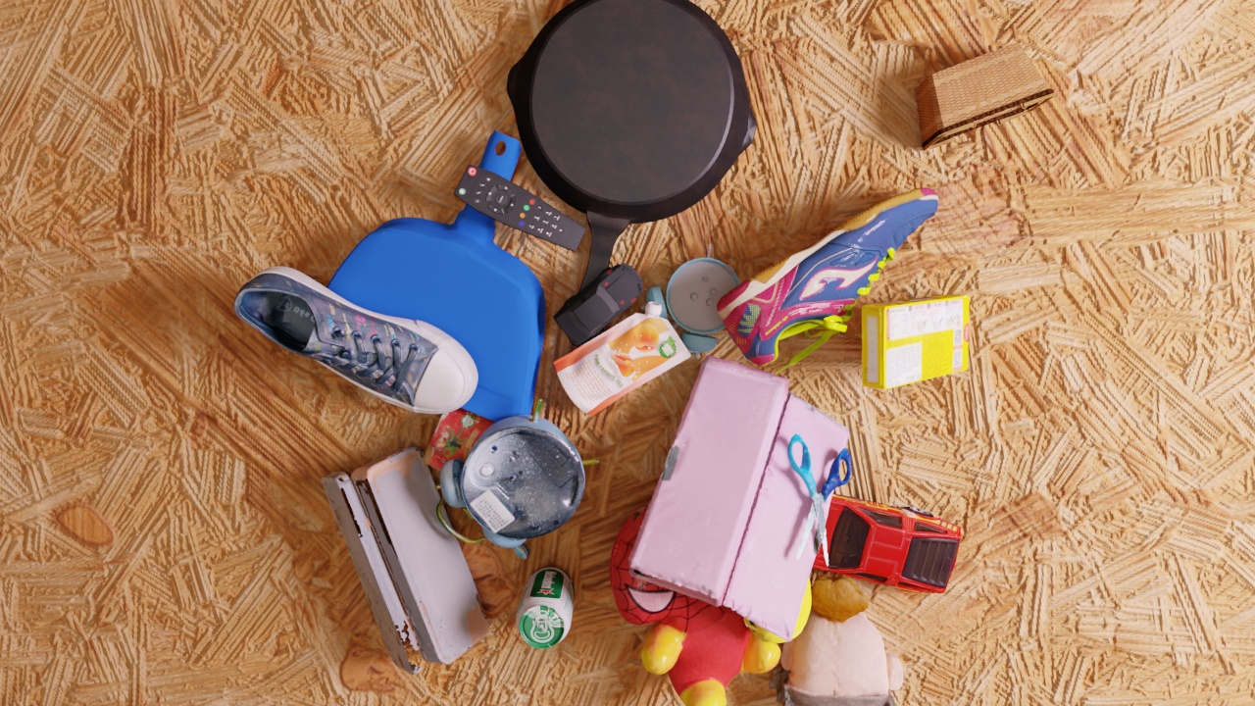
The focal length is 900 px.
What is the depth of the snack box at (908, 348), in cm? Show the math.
Endpoints: (861, 342), (968, 342)
Actual span ≈ 10.1 cm
Span in the image = 968 − 861 = 107 px
Distance from the camera = focal length × actual span / span in the image = 900 × 10.1 / 107 = 85.0 cm
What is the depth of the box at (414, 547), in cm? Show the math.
Endpoints: (372, 463), (451, 662)
Actual span ≈ 21.8 cm
Span in the image = √((451 − 372)² + (662 − 463)²) = 214 px
Distance from the camera = focal length × actual span / span in the image = 900 × 21.8 / 214 = 91.7 cm
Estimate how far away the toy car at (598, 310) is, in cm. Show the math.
Endpoints: (564, 332), (637, 272)
Actual span ≈ 9.1 cm
Span in the image = √((637 − 564)² + (332 − 272)²) = 94 px
Distance from the camera = focal length × actual span / span in the image = 900 × 9.1 / 94 = 87.1 cm
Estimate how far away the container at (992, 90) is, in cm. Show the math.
Endpoints: (920, 134), (1050, 86)
Actual span ≈ 13.1 cm
Span in the image = √((1050 − 920)² + (134 − 86)²) = 139 px
Distance from the camera = focal length × actual span / span in the image = 900 × 13.1 / 139 = 84.8 cm
